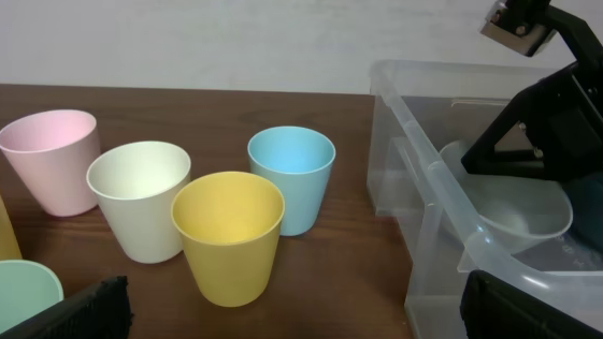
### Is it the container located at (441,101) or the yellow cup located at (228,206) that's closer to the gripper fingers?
yellow cup

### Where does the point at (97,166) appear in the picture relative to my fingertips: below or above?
above

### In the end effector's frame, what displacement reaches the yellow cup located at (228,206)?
left 4.8 cm, then down 7.8 cm, then forward 16.6 cm

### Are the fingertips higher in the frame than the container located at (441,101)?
no

